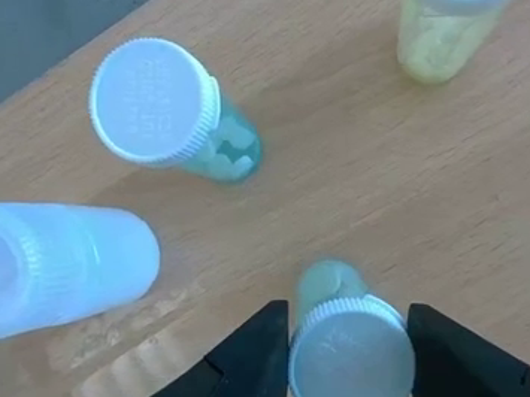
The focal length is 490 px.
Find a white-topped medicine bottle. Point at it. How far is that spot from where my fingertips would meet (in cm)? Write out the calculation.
Where the fingertips would meet: pixel (353, 328), depth: about 11.0 cm
White-topped medicine bottle: pixel (170, 124), depth: about 10.1 cm
Ahead = object depth - fingertip depth = 10.1 - 11.0 = -0.9 cm
Right of the fingertips: about -3.9 cm
Down from the fingertips: about -4.4 cm
Total distance = sqrt(ahead^2 + right^2 + down^2) = sqrt((-0.9)^2 + (-3.9)^2 + (-4.4)^2) = 5.9 cm
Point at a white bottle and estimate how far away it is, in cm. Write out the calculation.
Location: (30, 266)
Opposite edges: (39, 203), (39, 327)
Apparent size = 327 - 203 = 124 px
True size: about 3.0 cm
Distance from the camera = focal length * true size / apparent size = 490 * 3.0 / 124 = 11.9 cm
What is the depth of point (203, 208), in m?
0.163
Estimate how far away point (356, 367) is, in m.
0.098
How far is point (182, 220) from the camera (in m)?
0.164
